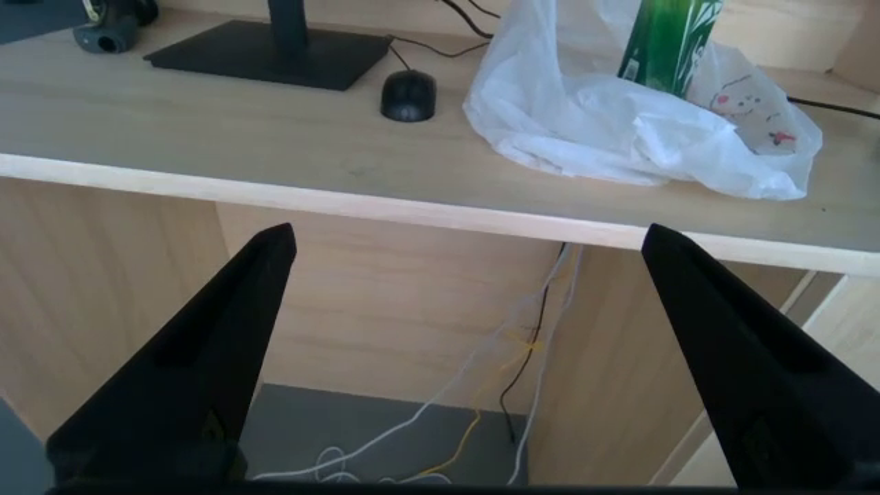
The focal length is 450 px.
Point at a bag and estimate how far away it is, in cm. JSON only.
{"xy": [604, 112], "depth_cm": 30.1}
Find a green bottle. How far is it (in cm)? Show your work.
Position in the image: (671, 33)
Edge pixels: (632, 26), (703, 50)
Apparent span = √((703 − 632)² + (50 − 26)²) = 75 px
Actual span ≈ 6.0 cm
Distance from the camera = focal length × actual span / apparent span = 450 × 6.0 / 75 = 36.0 cm
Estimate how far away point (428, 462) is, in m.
1.07
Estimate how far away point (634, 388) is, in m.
0.57
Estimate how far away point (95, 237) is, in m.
0.61
